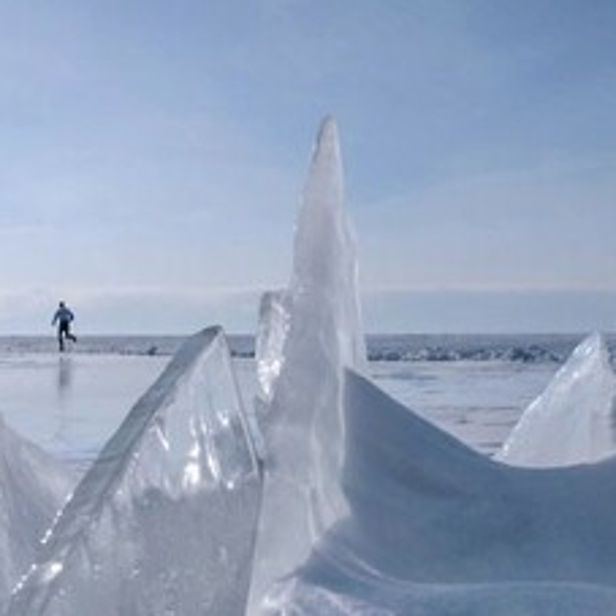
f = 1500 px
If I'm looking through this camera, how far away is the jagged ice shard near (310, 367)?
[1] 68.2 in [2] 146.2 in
[1]

